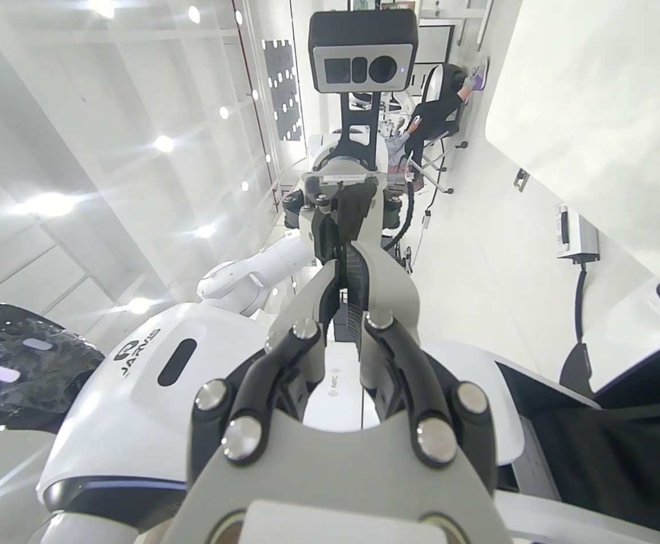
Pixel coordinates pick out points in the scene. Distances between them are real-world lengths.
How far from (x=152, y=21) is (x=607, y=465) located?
7.205 metres

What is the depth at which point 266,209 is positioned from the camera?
7.203 metres

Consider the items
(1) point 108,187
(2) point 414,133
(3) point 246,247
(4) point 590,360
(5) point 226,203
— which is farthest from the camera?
(3) point 246,247

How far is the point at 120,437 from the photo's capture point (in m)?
0.332

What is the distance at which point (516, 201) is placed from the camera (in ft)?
4.956

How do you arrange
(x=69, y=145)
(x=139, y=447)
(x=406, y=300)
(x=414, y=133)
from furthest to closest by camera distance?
(x=69, y=145) > (x=414, y=133) > (x=139, y=447) > (x=406, y=300)

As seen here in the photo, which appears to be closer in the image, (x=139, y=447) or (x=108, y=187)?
(x=139, y=447)

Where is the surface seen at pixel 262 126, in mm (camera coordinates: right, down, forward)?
(-1855, -4034, 6967)

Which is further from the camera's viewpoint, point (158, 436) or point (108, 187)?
point (108, 187)

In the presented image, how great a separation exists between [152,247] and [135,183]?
3.581 ft

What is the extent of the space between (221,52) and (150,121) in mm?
2664

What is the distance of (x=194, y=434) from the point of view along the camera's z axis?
68 mm

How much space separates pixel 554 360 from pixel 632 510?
3.253 feet

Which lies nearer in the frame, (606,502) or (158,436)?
(158,436)

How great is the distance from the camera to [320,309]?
0.101 metres

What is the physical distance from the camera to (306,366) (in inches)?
3.38

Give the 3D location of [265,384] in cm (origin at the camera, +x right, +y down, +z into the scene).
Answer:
(-1.8, 3.1, 7.4)

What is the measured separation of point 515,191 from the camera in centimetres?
153.5

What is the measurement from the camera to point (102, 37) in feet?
12.562

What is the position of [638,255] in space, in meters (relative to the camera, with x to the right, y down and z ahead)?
(0.300, -0.016, 0.232)

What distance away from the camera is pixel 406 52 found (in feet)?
0.546

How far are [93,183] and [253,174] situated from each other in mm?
3478

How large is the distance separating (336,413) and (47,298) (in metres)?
5.170
